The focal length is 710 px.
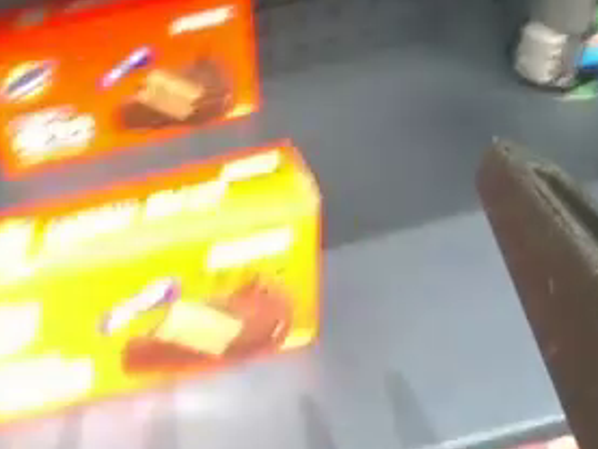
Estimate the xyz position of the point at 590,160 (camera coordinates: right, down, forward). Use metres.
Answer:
(0.164, -0.037, 0.452)

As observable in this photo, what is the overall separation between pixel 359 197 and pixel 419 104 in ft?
0.312

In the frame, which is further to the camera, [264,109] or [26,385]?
[264,109]

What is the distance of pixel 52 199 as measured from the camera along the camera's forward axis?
43.0cm

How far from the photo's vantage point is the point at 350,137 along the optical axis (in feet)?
1.535

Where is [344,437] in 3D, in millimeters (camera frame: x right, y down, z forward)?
(18, 94, 328)

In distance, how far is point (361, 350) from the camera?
0.360 meters

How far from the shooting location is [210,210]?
0.934 feet

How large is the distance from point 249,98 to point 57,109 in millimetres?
128

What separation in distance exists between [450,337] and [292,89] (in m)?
0.216

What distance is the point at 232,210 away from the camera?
0.286 meters

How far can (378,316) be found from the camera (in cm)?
37.3

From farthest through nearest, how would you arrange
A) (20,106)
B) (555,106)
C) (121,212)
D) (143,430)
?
(555,106) > (20,106) > (143,430) > (121,212)

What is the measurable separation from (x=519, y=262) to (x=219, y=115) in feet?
1.254

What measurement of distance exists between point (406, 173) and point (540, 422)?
0.533 feet

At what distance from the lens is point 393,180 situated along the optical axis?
44.1cm

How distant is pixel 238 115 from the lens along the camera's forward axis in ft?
1.581

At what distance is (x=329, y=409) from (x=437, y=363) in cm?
5.7

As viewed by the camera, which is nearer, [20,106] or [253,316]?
[253,316]

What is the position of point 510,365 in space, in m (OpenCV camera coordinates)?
(0.095, 0.065, 0.357)

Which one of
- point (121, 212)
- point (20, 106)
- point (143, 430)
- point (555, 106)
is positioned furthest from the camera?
point (555, 106)

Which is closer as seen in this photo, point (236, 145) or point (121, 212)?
point (121, 212)

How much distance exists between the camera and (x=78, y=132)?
1.455ft
